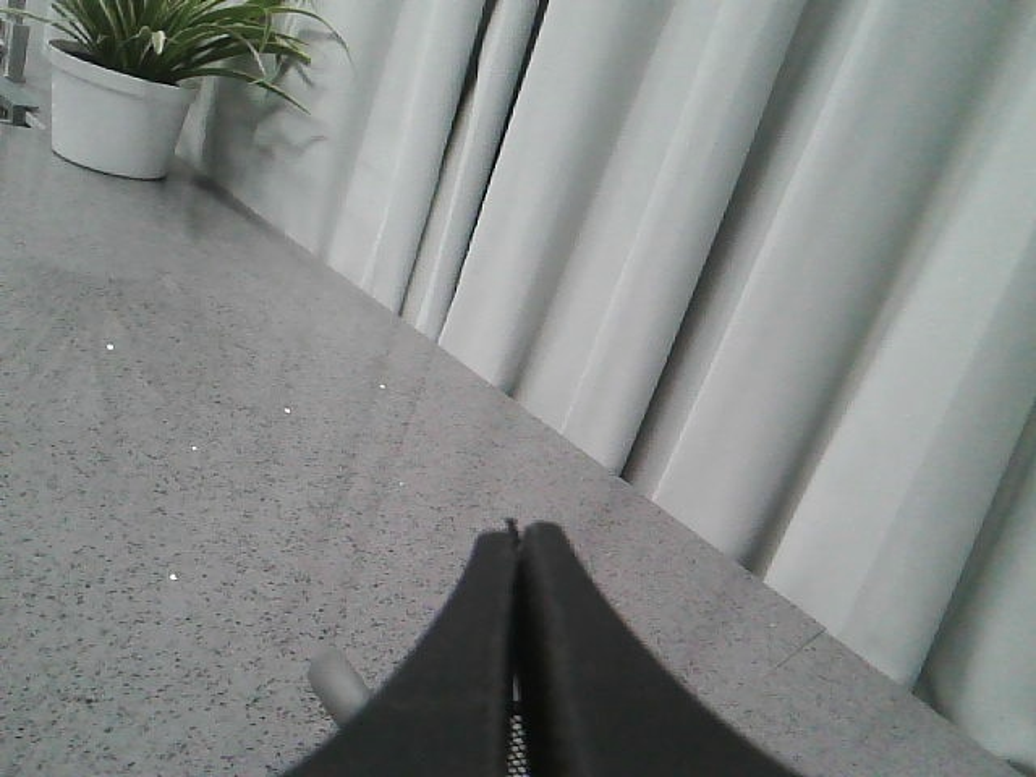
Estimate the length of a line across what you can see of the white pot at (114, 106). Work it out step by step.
Real size ≈ 12.9 cm
Edge pixels: (88, 169), (120, 74)
Apparent size = √((120 - 88)² + (169 - 74)²) = 100 px
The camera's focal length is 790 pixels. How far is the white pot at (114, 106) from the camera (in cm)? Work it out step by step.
Depth = focal length × real size / apparent size = 790 × 12.9 / 100 = 101.9 cm
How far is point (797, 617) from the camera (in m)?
0.617
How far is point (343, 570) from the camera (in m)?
0.479
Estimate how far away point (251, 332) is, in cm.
73.7
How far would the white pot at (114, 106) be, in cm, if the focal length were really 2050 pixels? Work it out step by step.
Depth = focal length × real size / apparent size = 2050 × 12.9 / 100 = 264.4 cm
